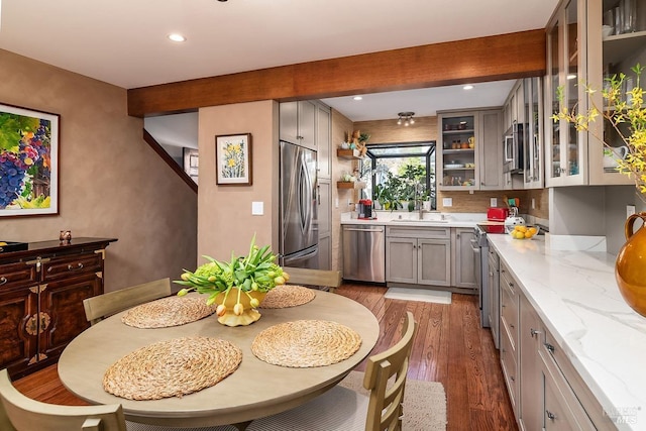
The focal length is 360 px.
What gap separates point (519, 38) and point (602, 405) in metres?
2.61

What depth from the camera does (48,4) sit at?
215 cm

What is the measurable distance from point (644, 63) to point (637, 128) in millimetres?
764

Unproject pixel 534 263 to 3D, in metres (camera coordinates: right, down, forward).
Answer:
(1.18, 0.27, 2.01)

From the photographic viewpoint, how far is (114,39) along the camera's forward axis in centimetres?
262

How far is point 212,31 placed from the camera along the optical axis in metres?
2.52

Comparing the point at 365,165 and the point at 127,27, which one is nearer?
the point at 127,27

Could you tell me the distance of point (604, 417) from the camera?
30.5 inches

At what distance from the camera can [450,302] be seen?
4.37 m

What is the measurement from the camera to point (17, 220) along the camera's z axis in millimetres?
2859

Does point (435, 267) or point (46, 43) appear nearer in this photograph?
point (46, 43)

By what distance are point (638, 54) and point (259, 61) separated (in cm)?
254

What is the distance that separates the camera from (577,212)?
2.47m

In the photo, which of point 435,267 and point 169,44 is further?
point 435,267

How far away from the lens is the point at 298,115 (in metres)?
3.93

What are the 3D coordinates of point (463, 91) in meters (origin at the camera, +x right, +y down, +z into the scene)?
(1.62, -1.43, 4.14)

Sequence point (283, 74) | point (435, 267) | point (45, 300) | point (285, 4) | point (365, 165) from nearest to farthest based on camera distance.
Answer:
1. point (285, 4)
2. point (45, 300)
3. point (283, 74)
4. point (435, 267)
5. point (365, 165)

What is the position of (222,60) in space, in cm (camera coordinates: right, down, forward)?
(-85, -132, 305)

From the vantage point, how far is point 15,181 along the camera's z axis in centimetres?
281

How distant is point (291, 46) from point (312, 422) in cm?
256

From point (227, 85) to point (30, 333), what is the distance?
2544 millimetres

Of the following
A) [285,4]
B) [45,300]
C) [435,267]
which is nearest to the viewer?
[285,4]

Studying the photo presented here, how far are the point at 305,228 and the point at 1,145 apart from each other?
267 cm
